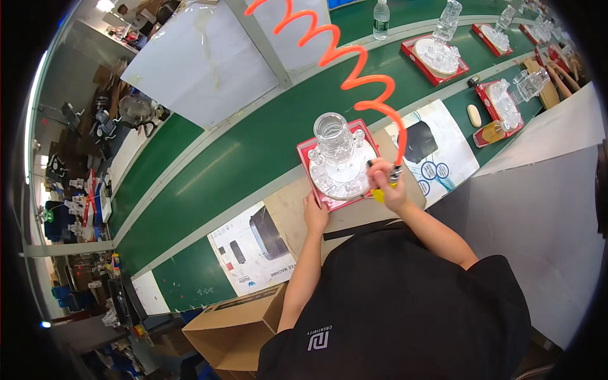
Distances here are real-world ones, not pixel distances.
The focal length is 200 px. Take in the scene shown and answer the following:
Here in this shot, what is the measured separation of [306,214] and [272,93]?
49.8 centimetres

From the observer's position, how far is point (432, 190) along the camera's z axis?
56.7cm

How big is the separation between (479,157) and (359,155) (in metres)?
0.484

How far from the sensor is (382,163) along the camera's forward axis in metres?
0.372

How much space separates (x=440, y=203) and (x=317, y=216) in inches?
32.58

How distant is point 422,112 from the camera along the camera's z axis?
23.09 inches

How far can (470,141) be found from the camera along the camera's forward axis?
0.539 metres

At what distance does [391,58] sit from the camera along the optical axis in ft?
2.145

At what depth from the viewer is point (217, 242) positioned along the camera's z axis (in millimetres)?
723

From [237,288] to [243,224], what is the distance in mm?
285

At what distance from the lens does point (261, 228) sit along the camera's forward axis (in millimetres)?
683

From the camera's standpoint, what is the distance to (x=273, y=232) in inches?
26.51

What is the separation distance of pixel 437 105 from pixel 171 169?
123.5 cm

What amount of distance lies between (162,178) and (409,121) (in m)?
1.169

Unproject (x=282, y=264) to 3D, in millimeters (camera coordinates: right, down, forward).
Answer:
(-103, 271, 660)

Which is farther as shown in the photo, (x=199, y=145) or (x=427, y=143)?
(x=199, y=145)

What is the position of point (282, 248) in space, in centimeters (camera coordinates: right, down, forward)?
(-10.2, 21.0, 66.4)

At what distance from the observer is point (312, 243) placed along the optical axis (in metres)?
0.501

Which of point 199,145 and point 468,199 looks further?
point 199,145

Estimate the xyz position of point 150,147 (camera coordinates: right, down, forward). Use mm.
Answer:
(-902, -231, 804)
